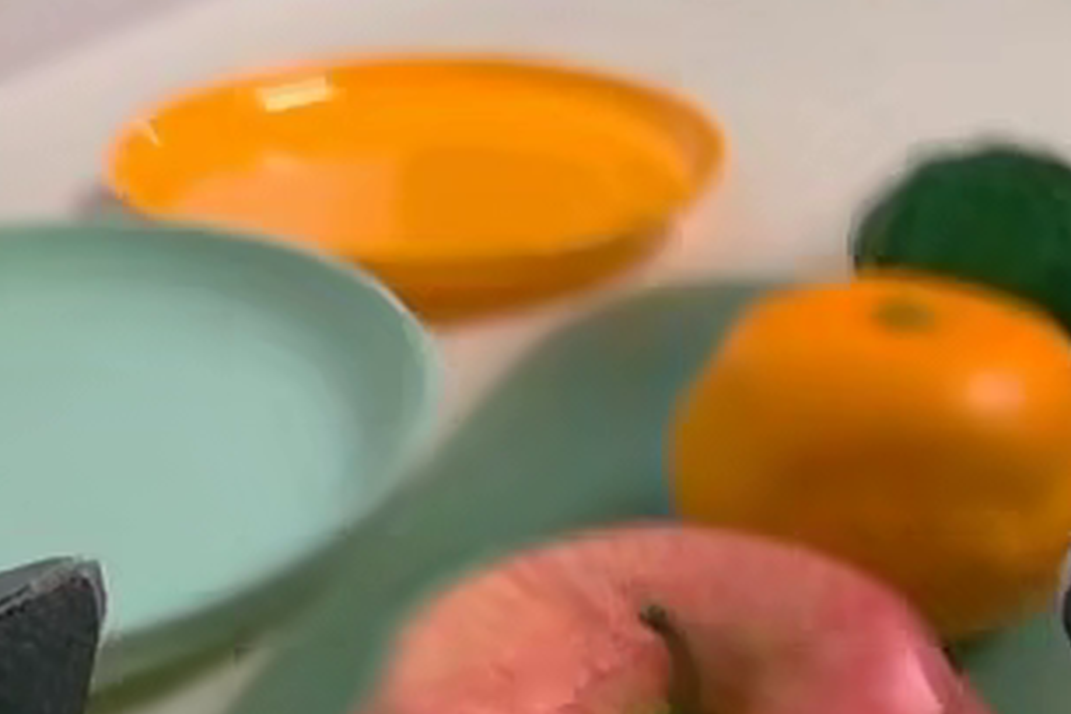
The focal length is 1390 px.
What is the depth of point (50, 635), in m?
0.09
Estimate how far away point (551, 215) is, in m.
0.42
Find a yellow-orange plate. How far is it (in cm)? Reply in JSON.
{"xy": [400, 145], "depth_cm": 48.3}
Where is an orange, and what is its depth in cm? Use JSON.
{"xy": [897, 425], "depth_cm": 21.2}
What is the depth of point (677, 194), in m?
0.42
